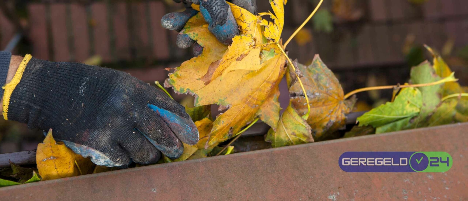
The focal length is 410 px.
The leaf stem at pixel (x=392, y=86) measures 0.3 cm across.
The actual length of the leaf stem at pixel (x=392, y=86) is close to 14.3 cm.
